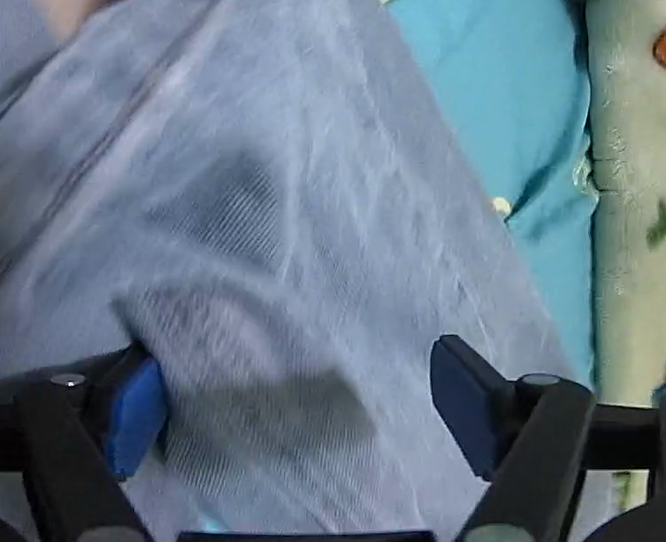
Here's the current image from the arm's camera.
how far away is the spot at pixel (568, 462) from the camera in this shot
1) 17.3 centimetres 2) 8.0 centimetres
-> 2
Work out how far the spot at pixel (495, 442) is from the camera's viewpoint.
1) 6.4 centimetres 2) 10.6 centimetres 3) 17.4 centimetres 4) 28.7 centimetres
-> 2
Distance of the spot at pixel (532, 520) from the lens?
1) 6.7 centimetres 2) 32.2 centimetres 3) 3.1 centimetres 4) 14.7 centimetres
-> 1
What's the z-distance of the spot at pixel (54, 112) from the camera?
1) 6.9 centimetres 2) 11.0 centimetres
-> 2
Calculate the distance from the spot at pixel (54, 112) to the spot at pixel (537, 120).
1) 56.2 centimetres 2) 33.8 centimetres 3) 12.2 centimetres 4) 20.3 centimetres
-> 2
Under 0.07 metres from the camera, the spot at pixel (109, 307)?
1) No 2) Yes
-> 1
